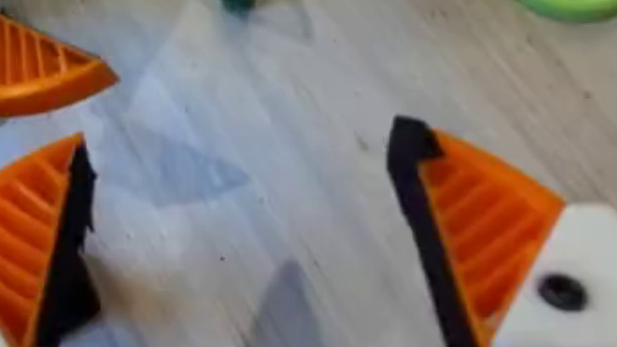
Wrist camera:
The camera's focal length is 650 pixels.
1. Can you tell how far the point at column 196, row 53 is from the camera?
448 millimeters.
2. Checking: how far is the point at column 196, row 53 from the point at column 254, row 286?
168 millimeters.
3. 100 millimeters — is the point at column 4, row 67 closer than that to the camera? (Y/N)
N.
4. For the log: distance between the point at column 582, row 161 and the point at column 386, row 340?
150 millimeters.
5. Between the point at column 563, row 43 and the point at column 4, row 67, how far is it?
315 millimeters.
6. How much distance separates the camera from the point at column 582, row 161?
384 millimeters.
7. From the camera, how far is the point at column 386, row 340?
380 millimeters.
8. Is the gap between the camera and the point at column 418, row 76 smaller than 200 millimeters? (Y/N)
N.
